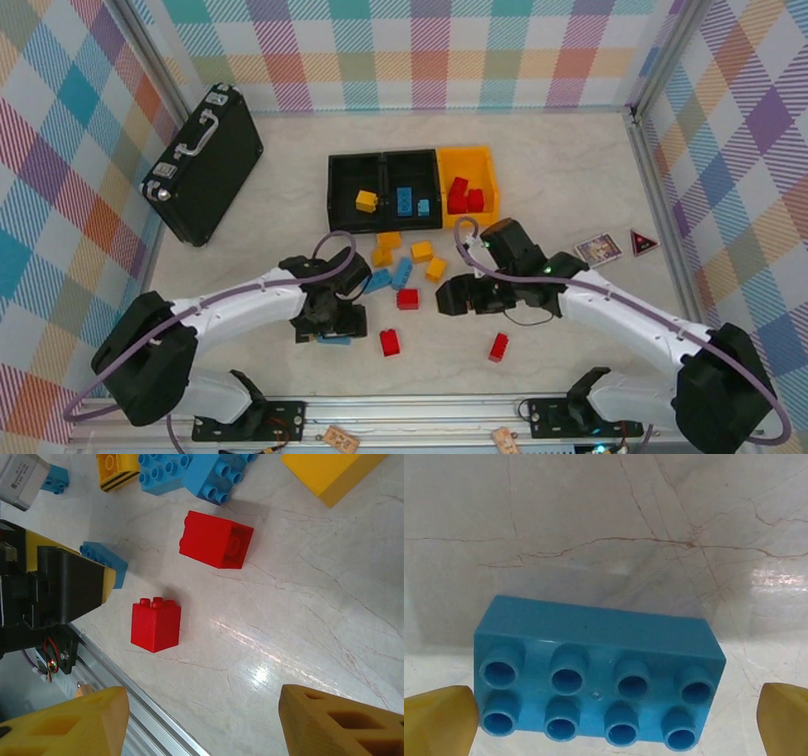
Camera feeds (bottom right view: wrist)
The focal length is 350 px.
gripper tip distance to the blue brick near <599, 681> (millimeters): 8
